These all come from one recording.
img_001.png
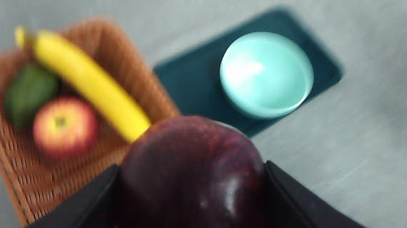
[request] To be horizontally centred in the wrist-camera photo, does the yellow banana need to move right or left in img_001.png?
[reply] right
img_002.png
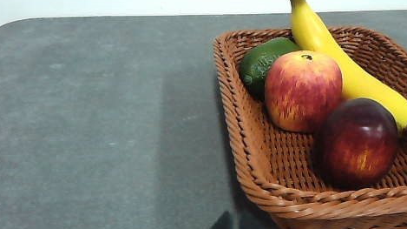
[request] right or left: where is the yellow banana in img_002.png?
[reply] right
